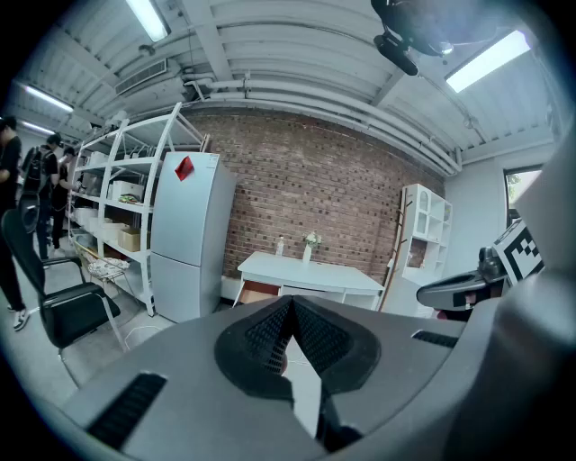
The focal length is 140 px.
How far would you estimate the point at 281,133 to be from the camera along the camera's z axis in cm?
143.8

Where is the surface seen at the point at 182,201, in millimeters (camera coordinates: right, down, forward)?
(-778, -201, 835)

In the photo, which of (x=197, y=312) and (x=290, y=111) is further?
(x=290, y=111)

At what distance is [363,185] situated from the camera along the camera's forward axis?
1523mm

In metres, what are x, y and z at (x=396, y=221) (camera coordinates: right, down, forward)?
(1.471, -0.093, 1.578)

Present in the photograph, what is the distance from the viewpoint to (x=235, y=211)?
1455mm

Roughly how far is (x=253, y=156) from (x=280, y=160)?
0.32 m

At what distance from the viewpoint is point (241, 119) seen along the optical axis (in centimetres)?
139.7

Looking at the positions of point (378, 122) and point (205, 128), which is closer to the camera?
point (378, 122)

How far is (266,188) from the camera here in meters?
1.46

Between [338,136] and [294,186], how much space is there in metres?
0.91

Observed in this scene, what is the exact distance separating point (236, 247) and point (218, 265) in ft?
0.94

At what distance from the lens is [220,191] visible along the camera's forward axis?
103.7 centimetres

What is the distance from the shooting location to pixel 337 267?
1.43 meters

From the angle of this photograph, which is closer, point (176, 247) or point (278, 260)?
point (176, 247)

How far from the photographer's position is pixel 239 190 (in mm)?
1447

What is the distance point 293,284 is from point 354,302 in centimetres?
60.2

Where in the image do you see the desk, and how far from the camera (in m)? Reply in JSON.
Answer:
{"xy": [307, 269], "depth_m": 1.206}
